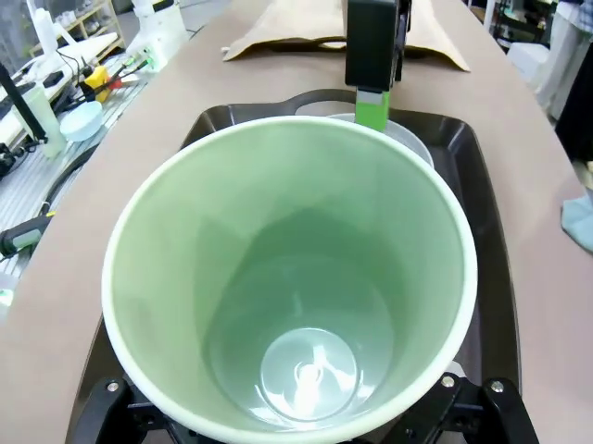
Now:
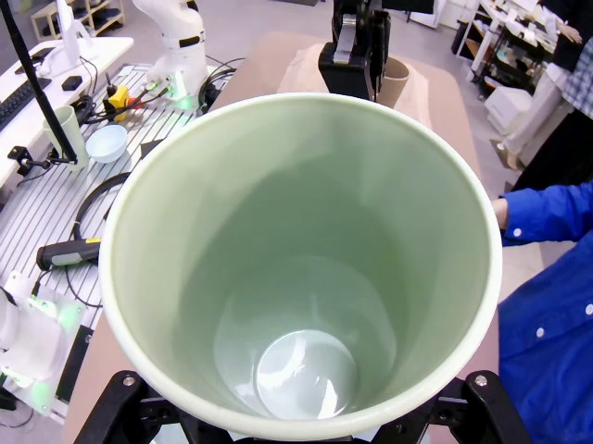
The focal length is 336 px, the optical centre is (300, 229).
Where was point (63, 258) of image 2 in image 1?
[23, 238]
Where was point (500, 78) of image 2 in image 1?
[513, 38]
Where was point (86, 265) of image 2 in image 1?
hidden
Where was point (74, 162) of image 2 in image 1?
[44, 140]
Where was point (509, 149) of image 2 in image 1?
[539, 103]
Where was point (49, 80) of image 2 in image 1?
[33, 84]
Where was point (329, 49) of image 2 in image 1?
out of view
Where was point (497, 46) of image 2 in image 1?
[502, 5]
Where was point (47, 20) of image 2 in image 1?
hidden
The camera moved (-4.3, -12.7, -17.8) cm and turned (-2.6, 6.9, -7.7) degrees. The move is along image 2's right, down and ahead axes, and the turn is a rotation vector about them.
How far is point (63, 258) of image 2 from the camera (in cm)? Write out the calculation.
Same point in image 1: (23, 238)
Lens distortion: too large to triangulate
Estimated depth ≈ 55.1 cm
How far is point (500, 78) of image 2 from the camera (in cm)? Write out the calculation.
Same point in image 1: (513, 38)
Lens distortion: too large to triangulate
Estimated depth ≈ 248.8 cm
